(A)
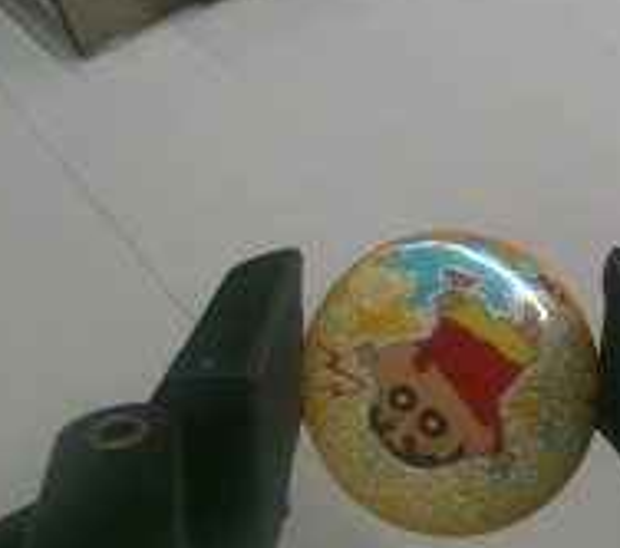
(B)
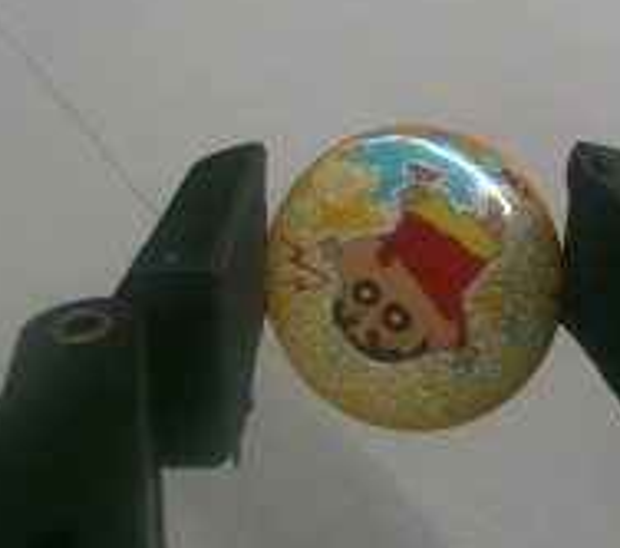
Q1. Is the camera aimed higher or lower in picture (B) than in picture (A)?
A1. lower

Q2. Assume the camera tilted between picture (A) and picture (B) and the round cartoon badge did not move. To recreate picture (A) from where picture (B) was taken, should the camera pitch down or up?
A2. up

